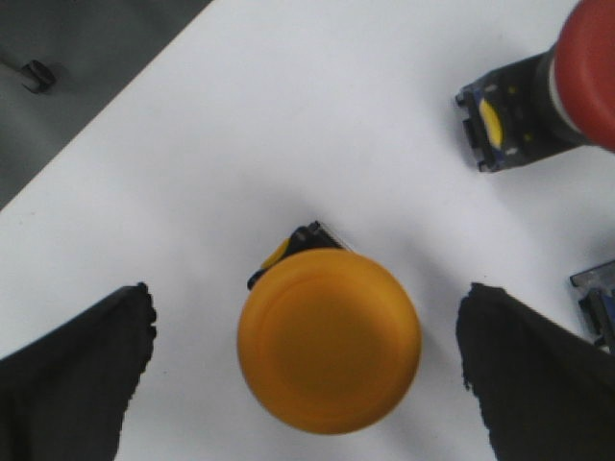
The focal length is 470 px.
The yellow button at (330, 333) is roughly 3.8 cm across.
